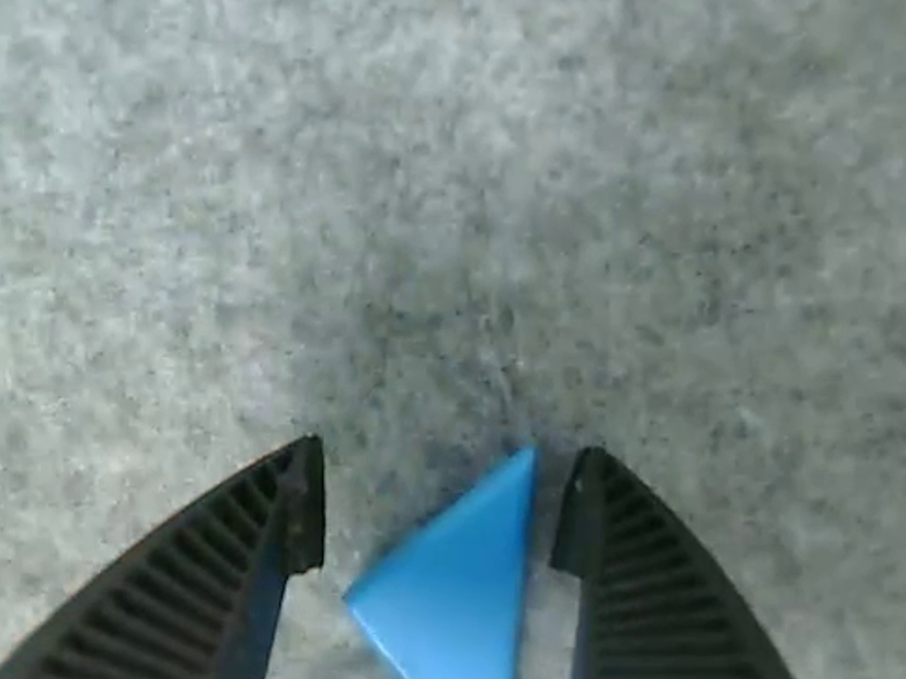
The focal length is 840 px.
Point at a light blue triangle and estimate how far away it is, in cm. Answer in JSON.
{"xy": [453, 624], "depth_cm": 11.6}
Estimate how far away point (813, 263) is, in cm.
11.7
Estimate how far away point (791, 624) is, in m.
0.122
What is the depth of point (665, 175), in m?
0.119
